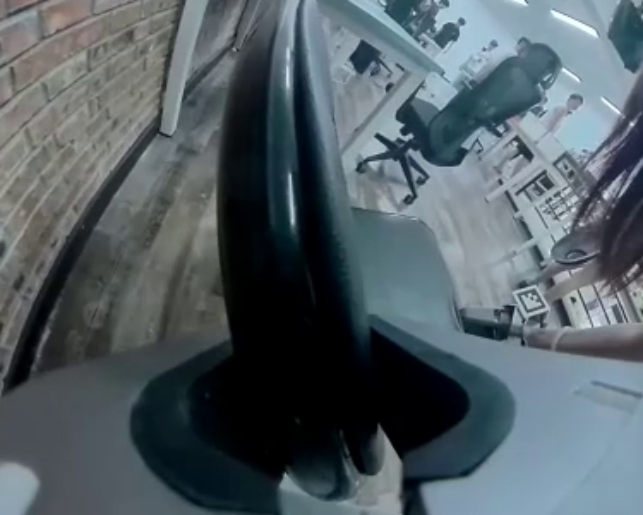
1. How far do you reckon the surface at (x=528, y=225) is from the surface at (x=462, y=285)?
My estimate is 2.17 m.
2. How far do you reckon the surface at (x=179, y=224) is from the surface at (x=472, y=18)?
My estimate is 5.82 m.
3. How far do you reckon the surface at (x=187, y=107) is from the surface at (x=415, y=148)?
My estimate is 1.32 m.
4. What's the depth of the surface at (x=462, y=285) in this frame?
It's 1.47 m away.
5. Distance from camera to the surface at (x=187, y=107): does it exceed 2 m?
No
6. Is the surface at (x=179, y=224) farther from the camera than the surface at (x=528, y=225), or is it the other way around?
The surface at (x=528, y=225) is further away.
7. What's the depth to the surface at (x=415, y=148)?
Close to 1.45 m.
